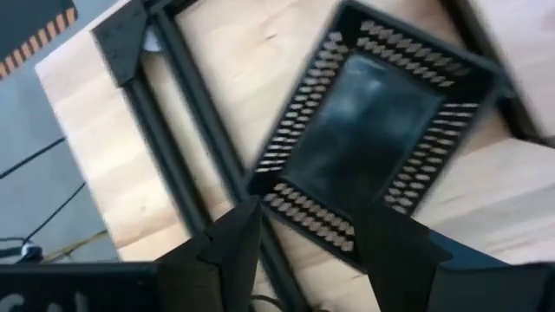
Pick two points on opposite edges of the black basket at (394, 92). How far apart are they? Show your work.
Physical span ≈ 15.5 cm
Edge pixels: (312, 240), (427, 35)
Span in the image = √((427 - 312)² + (240 - 35)²) = 235 px
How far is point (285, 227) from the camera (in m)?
0.263
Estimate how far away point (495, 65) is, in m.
0.163
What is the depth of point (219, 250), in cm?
6.4
